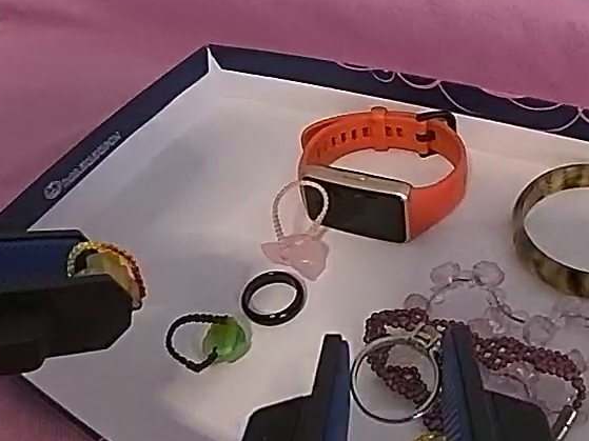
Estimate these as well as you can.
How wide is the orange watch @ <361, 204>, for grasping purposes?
I'd say 6.1 cm.
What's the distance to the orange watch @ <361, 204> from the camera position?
23.0 cm or so.
